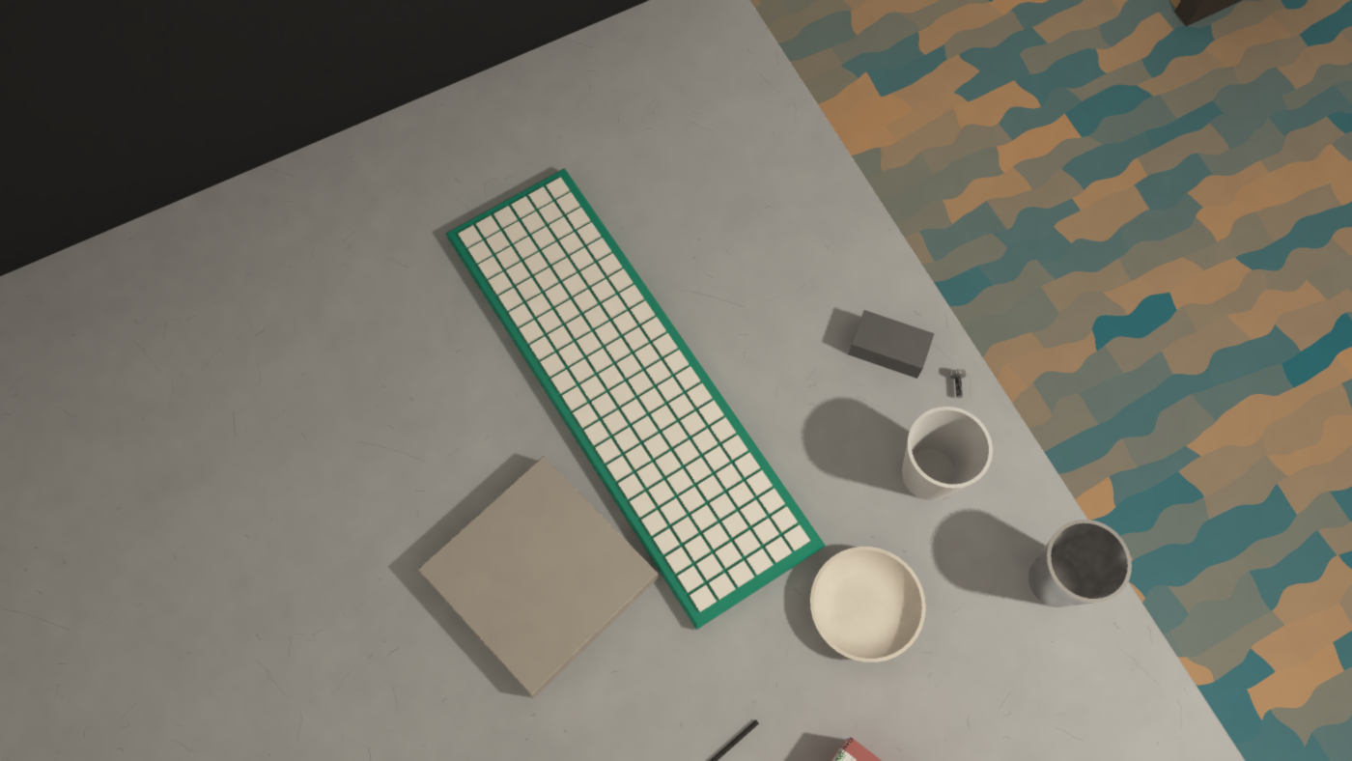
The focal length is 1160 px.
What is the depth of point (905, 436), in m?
1.03
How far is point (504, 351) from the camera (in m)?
1.06
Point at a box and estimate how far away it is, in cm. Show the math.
Location: (538, 576)
Edge pixels: (475, 633), (600, 514)
Apparent span = √((600 - 475)² + (633 - 514)²) = 173 px
True span ≈ 14.1 cm
Distance from the camera = focal length × true span / apparent span = 1160 × 14.1 / 173 = 94.5 cm
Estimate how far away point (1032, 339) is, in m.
1.81
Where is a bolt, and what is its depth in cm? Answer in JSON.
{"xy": [958, 380], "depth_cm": 103.6}
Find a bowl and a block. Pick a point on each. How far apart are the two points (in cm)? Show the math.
Bowl: pixel (867, 604), depth ≈ 97.3 cm
Block: pixel (890, 344), depth ≈ 103.0 cm
Gap across the image ≈ 22.2 cm
Depth gap = 103.0 - 97.3 = 5.7 cm
Straight-line distance = √(gap across the image² + depth gap²) = √(22.2² + 5.7²) = 22.9 cm
